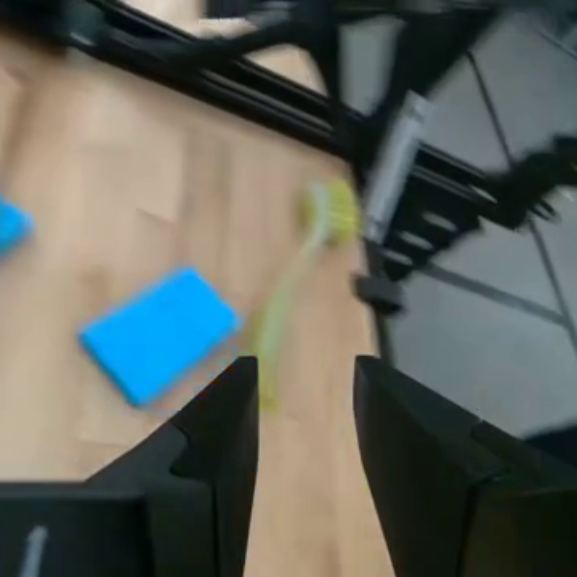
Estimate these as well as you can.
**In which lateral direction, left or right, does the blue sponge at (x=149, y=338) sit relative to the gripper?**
Left

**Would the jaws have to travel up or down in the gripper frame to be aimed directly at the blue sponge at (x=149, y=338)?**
Down

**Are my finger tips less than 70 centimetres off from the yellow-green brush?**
Yep

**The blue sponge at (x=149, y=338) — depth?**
35.3 centimetres

